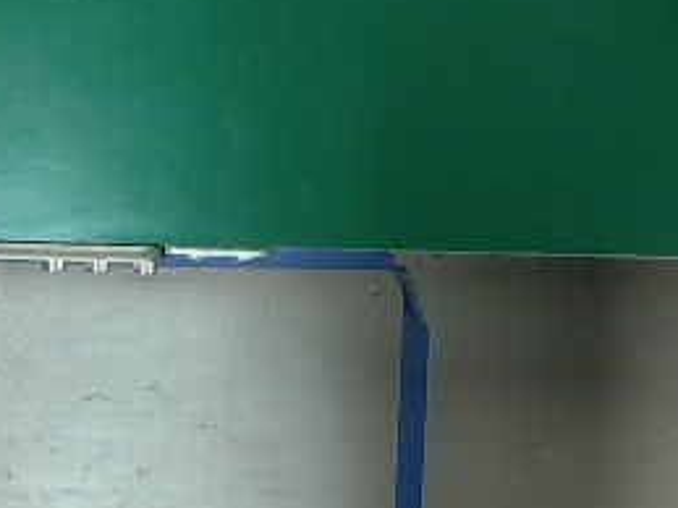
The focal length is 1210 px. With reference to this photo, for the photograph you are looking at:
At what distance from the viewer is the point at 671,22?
373 mm

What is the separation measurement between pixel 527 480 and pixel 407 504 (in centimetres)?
4.6

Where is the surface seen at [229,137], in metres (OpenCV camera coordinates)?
(-0.034, -0.036, 0.373)

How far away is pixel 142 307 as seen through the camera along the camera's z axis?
447 millimetres

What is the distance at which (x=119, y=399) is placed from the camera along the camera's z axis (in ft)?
1.479

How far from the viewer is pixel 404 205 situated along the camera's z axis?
0.375 m

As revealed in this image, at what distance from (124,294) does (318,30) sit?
0.134m

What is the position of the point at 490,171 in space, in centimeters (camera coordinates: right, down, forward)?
(4.7, -2.5, 37.5)

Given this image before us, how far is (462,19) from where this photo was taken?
0.372 meters

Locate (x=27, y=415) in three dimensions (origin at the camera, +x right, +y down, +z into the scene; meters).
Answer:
(-0.117, 0.060, 0.451)

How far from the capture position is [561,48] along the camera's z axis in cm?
37.3

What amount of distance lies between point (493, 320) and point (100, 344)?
14.6 cm

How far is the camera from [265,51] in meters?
0.372

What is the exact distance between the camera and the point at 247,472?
455 millimetres

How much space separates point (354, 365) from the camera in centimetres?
45.1

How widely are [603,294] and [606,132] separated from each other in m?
0.092

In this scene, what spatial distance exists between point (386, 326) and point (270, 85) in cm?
11.6
